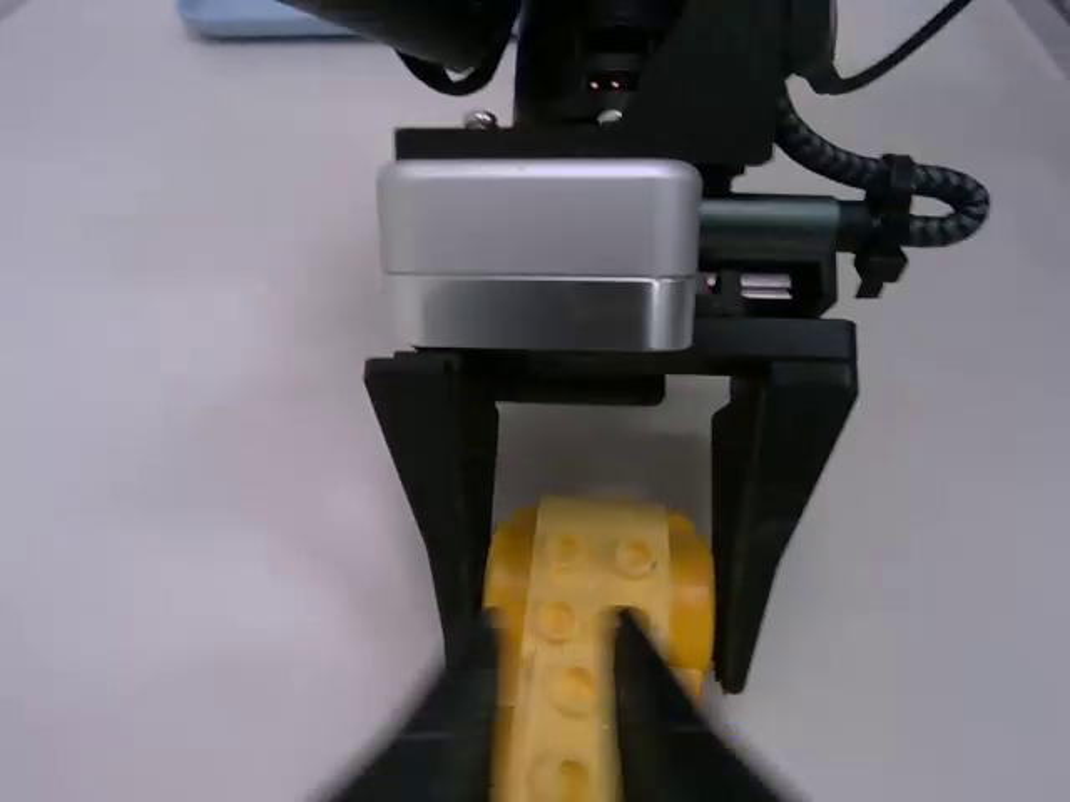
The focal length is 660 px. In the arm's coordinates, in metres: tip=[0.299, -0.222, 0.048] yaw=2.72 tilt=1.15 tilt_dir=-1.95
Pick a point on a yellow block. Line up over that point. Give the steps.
Yellow block: at (574, 560)
Spot straight below the gripper: (576, 726)
Error right in the picture ≈ 0.001 m
Error up in the picture ≈ 0.035 m
Picture right, in the arm's axes = (cos(yaw), sin(yaw)) = (cos(2.72), sin(2.72)) = (-0.912, 0.409)
Picture up, in the arm's axes = (-sin(yaw), cos(yaw)) = (-0.409, -0.912)
Move = error right * picture right + error up * picture up = 0.001 * (-0.912, 0.409) + 0.035 * (-0.409, -0.912) = (-0.015, -0.032) m
New position = tip + move = (0.299, -0.222) + (-0.015, -0.032) = (0.284, -0.254) m
Length of the move = sqrt((-0.015)^2 + (-0.032)^2) = 0.035 m
Already lined up (within 0.02 m)? 0.035 >= 0.02, so no
